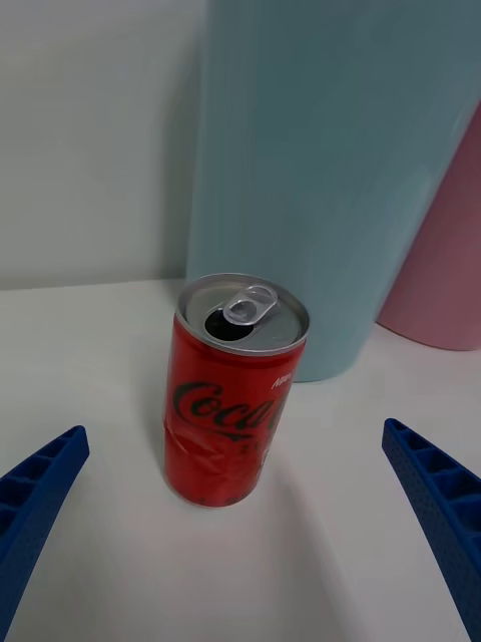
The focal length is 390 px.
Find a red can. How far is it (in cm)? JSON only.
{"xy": [232, 397], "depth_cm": 14.4}
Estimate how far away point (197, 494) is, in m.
0.18
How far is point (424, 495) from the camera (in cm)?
11.8
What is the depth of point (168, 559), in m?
0.17
